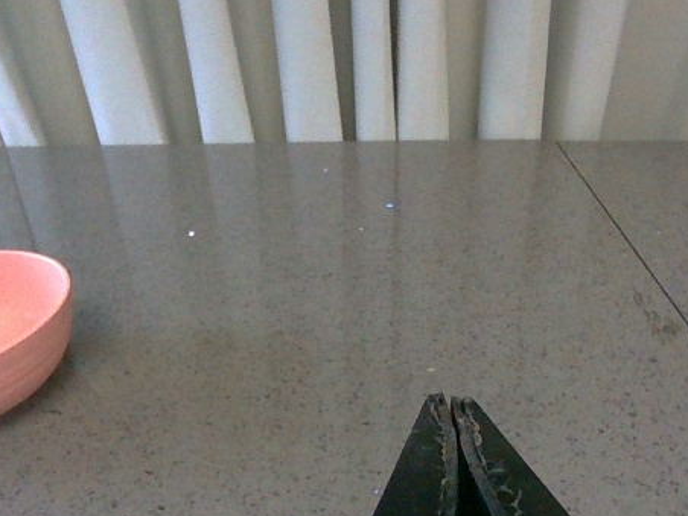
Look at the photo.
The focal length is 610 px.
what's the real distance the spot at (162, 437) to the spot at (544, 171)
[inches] Approximately 18.7 in
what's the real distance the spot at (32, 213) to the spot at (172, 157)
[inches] Approximately 6.6 in
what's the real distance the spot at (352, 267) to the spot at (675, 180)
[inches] Approximately 14.4 in
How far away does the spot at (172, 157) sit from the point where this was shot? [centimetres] Approximately 69.9 cm
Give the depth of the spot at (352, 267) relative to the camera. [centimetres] Approximately 46.8 cm
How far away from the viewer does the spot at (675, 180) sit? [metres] Approximately 0.600 m
